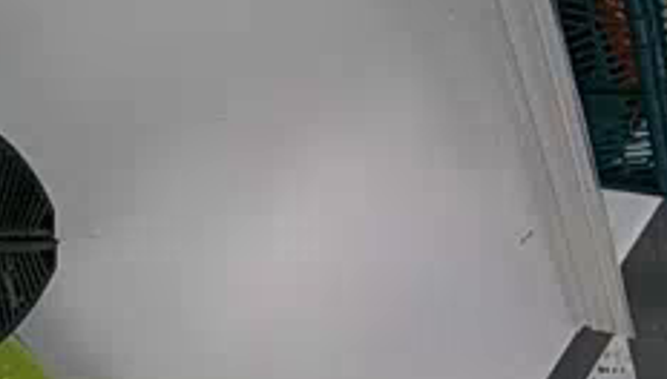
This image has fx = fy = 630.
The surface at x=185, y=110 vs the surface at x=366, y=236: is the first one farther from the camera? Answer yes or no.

No.

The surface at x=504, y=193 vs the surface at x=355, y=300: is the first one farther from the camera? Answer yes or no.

Yes.

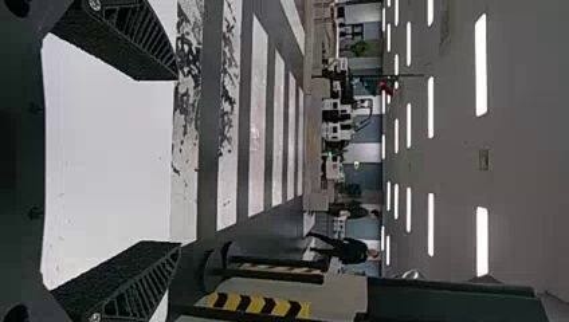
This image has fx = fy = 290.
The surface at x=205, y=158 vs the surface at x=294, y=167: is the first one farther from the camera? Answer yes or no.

No.

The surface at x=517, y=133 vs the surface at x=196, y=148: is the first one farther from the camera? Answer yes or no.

Yes.

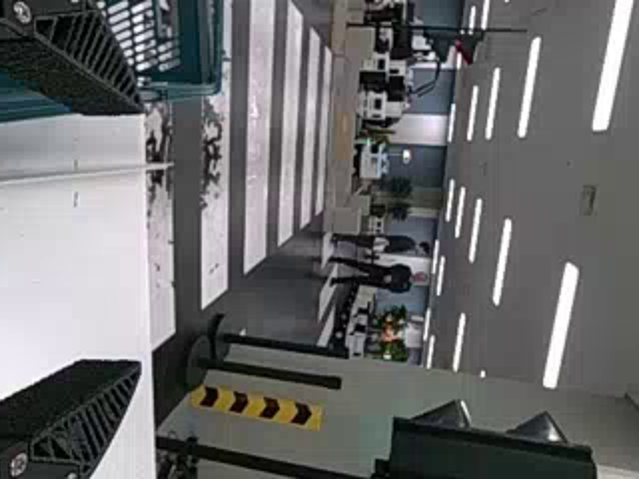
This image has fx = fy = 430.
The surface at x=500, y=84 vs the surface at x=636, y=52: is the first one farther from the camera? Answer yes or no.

Yes.

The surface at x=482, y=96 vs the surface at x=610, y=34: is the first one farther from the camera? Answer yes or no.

Yes.

